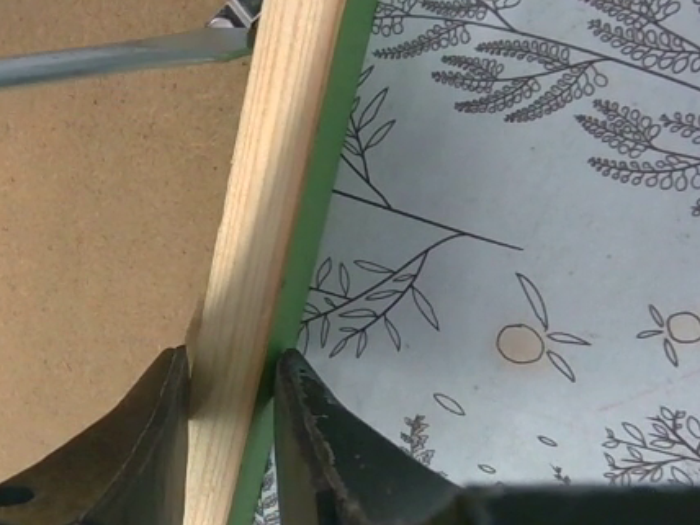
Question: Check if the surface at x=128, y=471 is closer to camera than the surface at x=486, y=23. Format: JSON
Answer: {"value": true}

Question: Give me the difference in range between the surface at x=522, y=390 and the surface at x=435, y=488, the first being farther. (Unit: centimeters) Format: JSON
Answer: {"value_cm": 6.6}

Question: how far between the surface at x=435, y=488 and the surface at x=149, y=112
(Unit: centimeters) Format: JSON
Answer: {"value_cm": 10.0}

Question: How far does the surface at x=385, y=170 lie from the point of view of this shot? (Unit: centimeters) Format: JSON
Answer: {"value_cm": 14.4}

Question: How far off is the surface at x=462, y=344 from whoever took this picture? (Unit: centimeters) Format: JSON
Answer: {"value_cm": 14.6}

